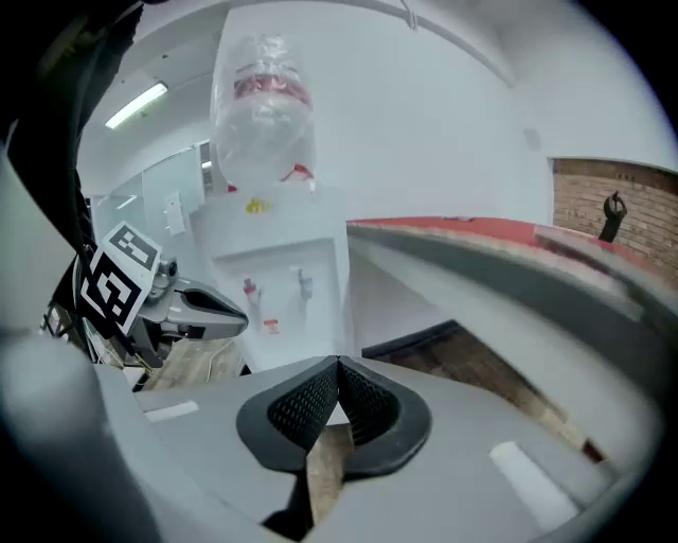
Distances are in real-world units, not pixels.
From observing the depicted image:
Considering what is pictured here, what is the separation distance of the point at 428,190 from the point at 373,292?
52.0 cm

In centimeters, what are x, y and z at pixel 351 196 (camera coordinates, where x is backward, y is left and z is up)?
(-55.9, -4.1, 28.2)

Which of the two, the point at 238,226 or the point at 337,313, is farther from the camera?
the point at 337,313

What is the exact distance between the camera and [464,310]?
0.112 m

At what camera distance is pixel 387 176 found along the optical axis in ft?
1.842

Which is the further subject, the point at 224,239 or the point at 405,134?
the point at 405,134

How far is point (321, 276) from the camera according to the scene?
341 millimetres

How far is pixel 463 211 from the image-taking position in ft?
2.252

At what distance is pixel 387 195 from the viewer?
1.920 ft

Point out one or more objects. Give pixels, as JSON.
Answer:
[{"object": "clear upturned plastic bottle", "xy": [262, 116]}, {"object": "brick back wall", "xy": [641, 206]}, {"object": "white floor-standing water dispenser", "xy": [277, 302]}, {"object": "ceiling strip light", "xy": [139, 103]}]

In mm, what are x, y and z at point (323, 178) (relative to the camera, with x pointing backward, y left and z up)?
(-517, 58, 333)

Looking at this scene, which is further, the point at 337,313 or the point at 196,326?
the point at 337,313

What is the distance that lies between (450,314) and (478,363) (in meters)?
0.972

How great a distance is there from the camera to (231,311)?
192 millimetres

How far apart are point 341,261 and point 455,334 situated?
1.054m

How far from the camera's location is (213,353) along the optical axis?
853 mm

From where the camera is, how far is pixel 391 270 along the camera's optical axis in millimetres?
230

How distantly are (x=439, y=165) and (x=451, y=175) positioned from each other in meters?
0.091
